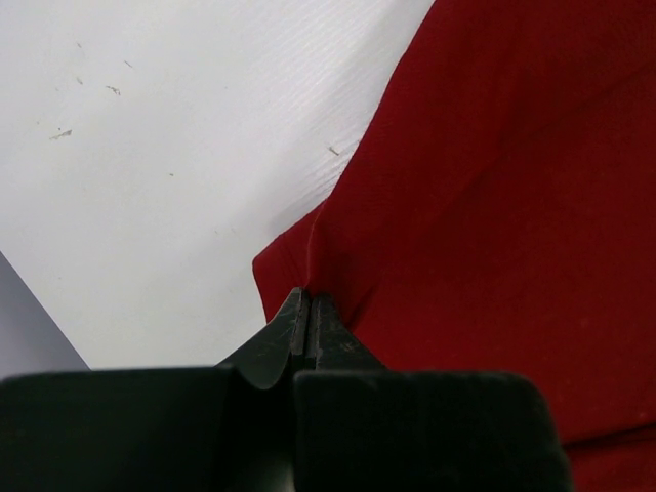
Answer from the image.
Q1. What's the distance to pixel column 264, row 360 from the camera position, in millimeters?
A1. 82 mm

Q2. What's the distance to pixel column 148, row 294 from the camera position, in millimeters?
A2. 288 mm

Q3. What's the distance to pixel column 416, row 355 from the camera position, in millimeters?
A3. 237 mm

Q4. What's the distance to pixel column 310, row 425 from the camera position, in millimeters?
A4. 31 mm

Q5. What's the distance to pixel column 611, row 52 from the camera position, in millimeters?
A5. 165 mm

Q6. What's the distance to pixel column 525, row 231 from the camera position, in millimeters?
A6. 200 mm

